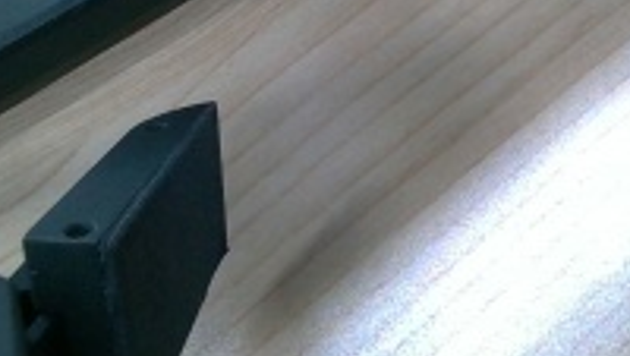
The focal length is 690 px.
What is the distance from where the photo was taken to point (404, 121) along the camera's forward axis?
12.0cm

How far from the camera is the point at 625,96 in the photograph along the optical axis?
112 mm

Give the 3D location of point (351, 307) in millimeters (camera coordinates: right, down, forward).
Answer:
(6, 19, 106)

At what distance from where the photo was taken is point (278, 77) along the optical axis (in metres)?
0.130

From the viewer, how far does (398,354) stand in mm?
101

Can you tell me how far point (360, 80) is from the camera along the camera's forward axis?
12.6 centimetres

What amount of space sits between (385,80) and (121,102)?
5.1 centimetres

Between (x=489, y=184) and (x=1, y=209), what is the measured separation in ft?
0.280

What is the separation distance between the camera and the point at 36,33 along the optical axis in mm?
128

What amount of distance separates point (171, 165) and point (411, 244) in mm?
46

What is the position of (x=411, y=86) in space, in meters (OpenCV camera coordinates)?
(0.018, -0.017, 0.123)

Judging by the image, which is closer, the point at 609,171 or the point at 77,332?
the point at 77,332

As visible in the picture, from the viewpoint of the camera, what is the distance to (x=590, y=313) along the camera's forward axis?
97 mm

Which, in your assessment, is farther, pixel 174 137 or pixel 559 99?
pixel 559 99

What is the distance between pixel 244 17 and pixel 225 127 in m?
0.027

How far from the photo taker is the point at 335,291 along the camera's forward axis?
10.8 cm

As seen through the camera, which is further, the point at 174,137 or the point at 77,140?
the point at 77,140

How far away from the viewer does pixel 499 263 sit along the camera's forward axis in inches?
4.09

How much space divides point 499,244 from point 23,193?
0.274ft

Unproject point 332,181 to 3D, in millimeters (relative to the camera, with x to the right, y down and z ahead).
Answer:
(3, 0, 117)

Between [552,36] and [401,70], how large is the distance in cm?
2.9
